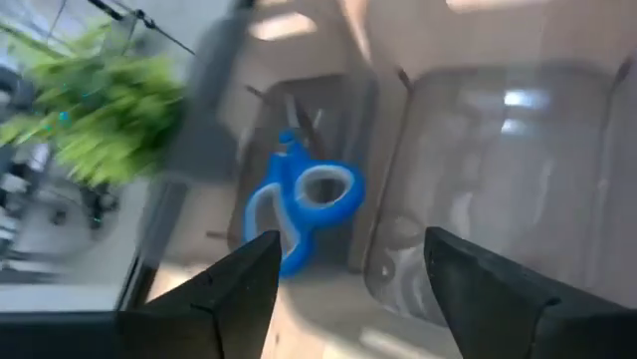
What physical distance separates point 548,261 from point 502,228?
0.090 ft

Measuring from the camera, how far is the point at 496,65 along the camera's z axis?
217 mm

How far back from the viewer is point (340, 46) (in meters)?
0.255

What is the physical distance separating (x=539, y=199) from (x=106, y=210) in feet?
7.171

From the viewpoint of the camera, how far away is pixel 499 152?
200 mm

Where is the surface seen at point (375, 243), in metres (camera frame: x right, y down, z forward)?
(0.037, 0.042, 0.222)

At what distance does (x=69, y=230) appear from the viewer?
1.810 m

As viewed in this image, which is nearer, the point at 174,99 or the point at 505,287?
the point at 505,287

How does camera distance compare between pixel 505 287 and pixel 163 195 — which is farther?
pixel 163 195

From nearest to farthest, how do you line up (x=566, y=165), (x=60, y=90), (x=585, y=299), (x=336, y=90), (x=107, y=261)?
(x=585, y=299), (x=566, y=165), (x=60, y=90), (x=336, y=90), (x=107, y=261)

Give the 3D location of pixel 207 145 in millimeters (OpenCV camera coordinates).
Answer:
(-99, -33, 280)

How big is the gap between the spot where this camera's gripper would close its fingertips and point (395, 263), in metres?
0.114

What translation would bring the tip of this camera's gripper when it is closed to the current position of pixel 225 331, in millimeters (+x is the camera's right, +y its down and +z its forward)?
(-29, 10, -48)

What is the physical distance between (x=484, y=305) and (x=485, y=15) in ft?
0.640

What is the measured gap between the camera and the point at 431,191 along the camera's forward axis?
0.700 ft

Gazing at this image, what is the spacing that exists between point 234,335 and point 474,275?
0.057m

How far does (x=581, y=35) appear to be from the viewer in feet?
0.623

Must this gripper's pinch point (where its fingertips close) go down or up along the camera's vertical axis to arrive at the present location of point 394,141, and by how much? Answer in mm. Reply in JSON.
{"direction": "up", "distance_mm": 49}

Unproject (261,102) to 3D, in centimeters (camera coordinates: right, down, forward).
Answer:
(-5.9, -7.9, 31.7)

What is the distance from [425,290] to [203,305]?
16.9cm

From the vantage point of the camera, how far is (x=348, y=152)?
25.4cm

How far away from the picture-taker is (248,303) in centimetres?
7.4

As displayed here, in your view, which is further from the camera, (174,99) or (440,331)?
(174,99)

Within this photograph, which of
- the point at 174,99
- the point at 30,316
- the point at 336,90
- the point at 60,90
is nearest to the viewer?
the point at 30,316

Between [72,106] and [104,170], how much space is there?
0.046 m

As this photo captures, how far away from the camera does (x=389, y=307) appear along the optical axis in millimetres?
205

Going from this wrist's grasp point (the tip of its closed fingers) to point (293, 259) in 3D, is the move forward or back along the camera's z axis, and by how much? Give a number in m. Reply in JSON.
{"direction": "forward", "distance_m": 0.081}
